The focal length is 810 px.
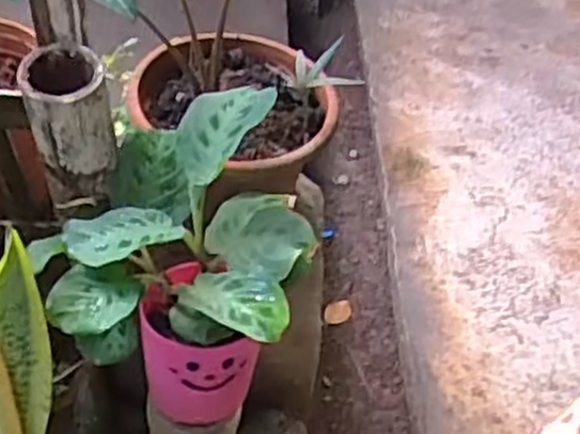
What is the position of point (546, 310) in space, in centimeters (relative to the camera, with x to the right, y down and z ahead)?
(51.5, 18.9, 161.5)

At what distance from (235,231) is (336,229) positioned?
1144mm

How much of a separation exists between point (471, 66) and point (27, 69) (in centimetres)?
179.8

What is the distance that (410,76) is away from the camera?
2.162 meters

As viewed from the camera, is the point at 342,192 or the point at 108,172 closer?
the point at 108,172

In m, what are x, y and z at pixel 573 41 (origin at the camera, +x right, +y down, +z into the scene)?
(0.805, -0.501, 2.277)

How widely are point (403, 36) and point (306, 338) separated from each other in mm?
1492

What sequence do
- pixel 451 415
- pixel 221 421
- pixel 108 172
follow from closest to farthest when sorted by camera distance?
pixel 108 172 → pixel 221 421 → pixel 451 415

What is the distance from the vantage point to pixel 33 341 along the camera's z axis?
52.0 centimetres

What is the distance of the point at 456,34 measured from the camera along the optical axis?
2.298 meters

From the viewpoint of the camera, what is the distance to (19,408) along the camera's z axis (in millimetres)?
536

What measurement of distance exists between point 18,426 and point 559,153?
1657 millimetres

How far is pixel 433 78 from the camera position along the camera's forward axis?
2.169m

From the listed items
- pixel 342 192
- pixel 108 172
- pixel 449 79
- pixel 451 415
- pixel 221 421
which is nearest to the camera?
pixel 108 172

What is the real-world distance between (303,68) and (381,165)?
1112mm

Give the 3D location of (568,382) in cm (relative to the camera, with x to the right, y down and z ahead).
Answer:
(52.0, 30.9, 149.8)

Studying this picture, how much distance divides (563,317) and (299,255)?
1154 millimetres

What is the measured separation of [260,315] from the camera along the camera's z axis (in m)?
0.592

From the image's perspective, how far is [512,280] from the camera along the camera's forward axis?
1669mm

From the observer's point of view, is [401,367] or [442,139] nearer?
[401,367]

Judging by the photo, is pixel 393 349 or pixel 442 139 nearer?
pixel 393 349

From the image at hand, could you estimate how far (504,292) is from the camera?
1.647m

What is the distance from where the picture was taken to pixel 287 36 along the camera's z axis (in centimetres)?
229.8
